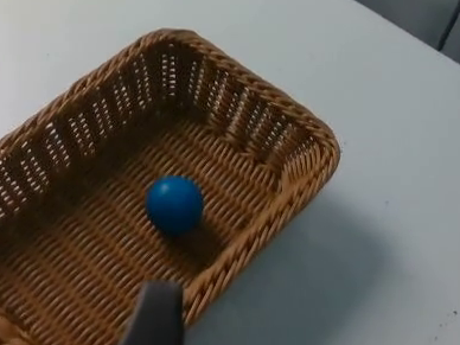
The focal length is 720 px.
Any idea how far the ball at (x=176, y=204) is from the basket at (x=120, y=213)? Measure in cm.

5.8cm

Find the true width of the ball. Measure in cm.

4.3cm

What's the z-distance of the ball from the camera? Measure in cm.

53.2cm

